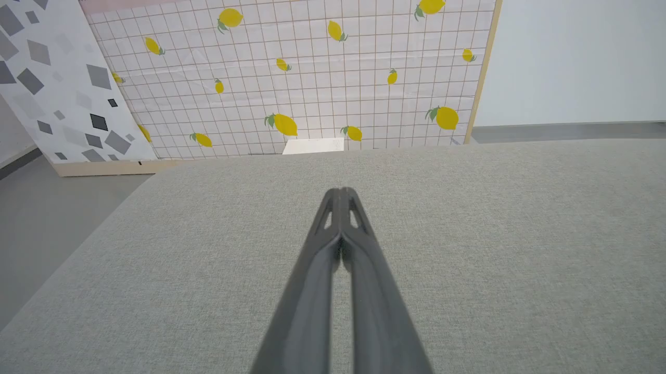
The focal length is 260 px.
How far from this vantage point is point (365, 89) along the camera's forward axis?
0.865m

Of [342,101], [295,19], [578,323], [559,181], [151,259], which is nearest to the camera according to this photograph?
[578,323]

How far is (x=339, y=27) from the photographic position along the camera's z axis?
2.505 feet

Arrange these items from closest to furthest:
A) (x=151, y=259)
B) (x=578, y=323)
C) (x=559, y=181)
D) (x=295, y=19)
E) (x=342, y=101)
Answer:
(x=578, y=323)
(x=151, y=259)
(x=559, y=181)
(x=295, y=19)
(x=342, y=101)

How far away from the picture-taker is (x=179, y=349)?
20.6 centimetres

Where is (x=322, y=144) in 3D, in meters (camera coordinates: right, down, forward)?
(-0.033, -0.122, 0.945)

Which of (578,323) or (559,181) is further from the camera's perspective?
(559,181)

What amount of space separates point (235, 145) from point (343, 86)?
491 millimetres

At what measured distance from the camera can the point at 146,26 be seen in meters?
0.771

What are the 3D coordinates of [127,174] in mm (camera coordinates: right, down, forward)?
(-951, -10, 1156)

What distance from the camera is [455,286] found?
22.8 centimetres

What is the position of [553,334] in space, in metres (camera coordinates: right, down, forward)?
(0.177, 0.126, 0.190)

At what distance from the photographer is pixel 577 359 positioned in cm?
17.5

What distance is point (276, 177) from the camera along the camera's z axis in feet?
1.315

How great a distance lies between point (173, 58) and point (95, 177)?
2.674ft

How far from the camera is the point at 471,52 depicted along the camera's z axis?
0.785 meters

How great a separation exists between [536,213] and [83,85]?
1.352 metres

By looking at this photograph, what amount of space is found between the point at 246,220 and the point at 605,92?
1.483 m

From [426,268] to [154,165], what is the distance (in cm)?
123.1

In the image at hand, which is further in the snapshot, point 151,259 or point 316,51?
point 316,51

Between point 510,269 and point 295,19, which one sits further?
point 295,19

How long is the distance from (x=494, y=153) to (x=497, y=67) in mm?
769

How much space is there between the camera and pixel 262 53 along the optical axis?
31.98 inches
